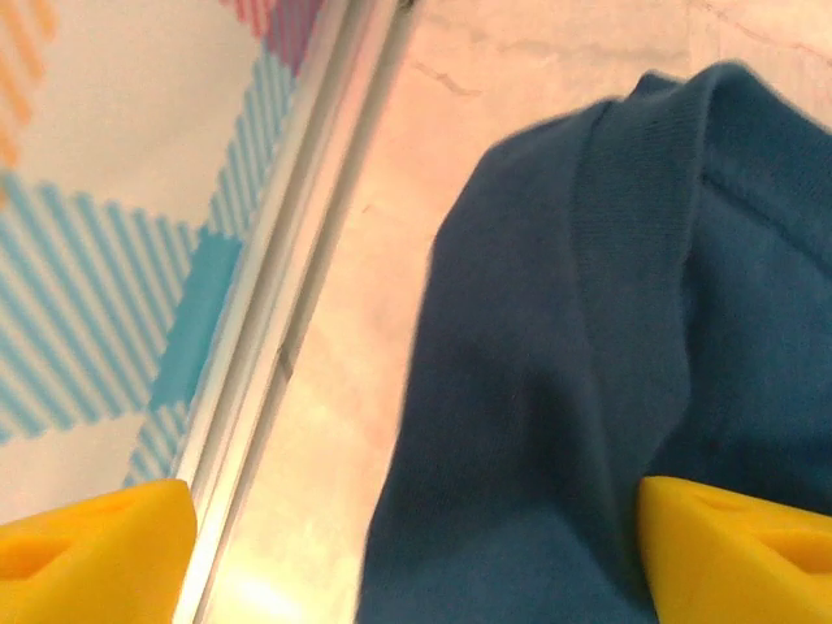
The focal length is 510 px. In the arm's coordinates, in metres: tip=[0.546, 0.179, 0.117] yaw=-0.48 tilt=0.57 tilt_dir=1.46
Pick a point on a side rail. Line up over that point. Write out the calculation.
Side rail: pixel (293, 299)
Spot straight below the gripper: (469, 431)
Error right in the image: about -0.072 m
Error up in the image: about 0.050 m
Image right, in the arm's axes = (cos(yaw), sin(yaw)) = (cos(-0.48), sin(-0.48)) = (0.887, -0.462)
Image up, in the arm's axes = (-sin(yaw), cos(yaw)) = (0.462, 0.887)
Move = error right * image right + error up * image up = -0.072 * (0.887, -0.462) + 0.050 * (0.462, 0.887) = (-0.041, 0.078) m
New position = tip + move = (0.546, 0.179) + (-0.041, 0.078) = (0.505, 0.257) m
Distance to move = sqrt((-0.041)^2 + 0.078^2) = 0.088 m
Lined up already (within 0.02 m)? 0.088 >= 0.02, so no
